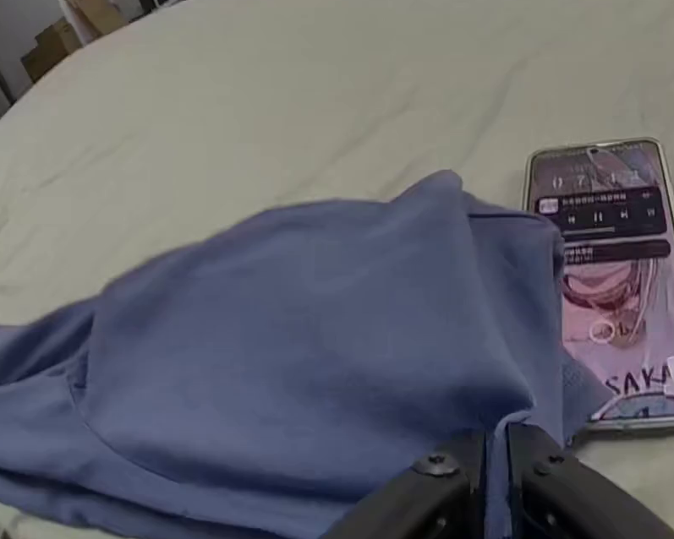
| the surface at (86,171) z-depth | 515 mm |
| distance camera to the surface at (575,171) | 212 mm |
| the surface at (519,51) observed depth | 322 mm |
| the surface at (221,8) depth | 850 mm |
